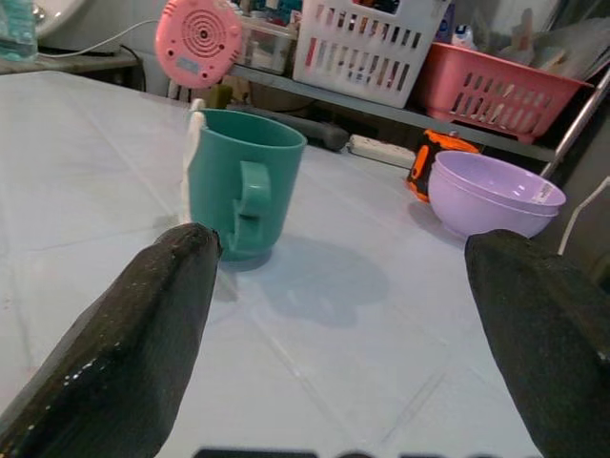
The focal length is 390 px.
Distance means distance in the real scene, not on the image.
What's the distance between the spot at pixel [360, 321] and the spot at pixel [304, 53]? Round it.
0.52 m

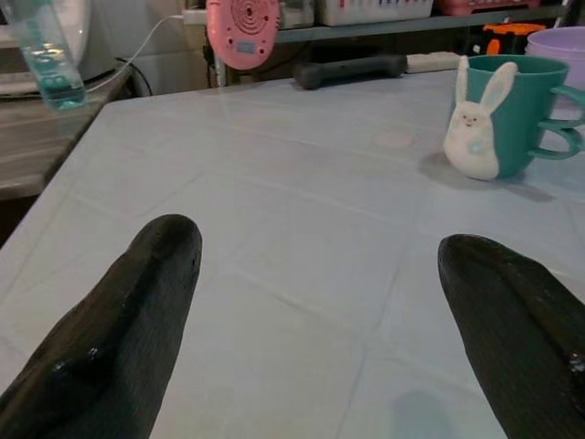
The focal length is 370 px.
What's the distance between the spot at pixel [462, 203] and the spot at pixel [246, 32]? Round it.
0.46 m

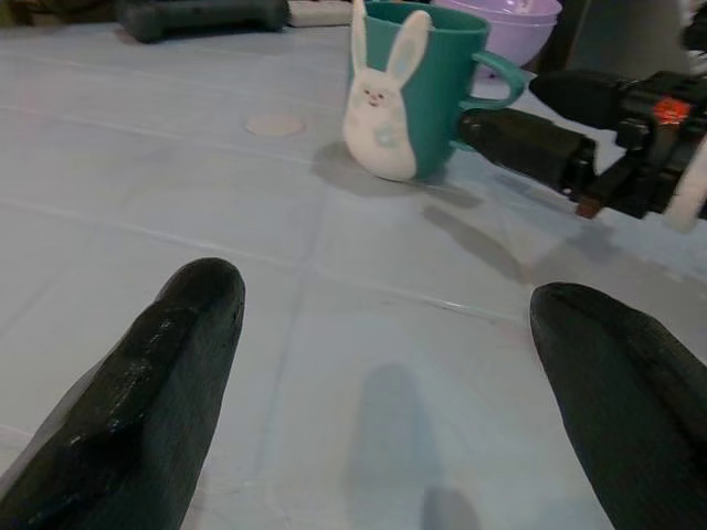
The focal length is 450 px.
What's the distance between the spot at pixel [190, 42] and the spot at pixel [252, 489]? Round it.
0.51 m

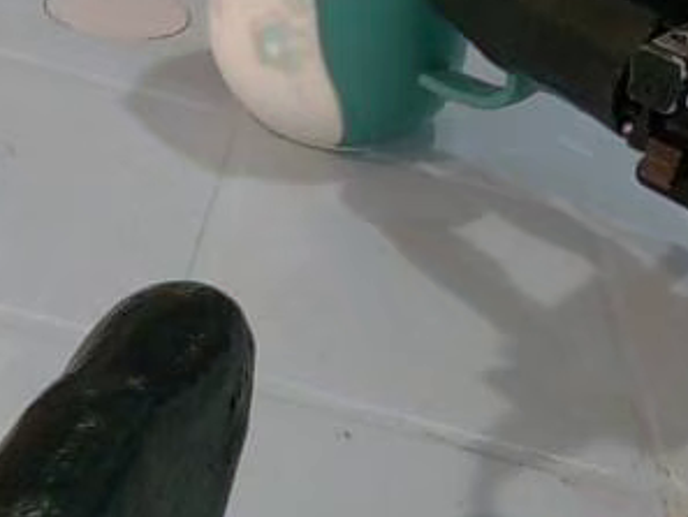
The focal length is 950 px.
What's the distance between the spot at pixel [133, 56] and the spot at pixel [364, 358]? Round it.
0.15 m

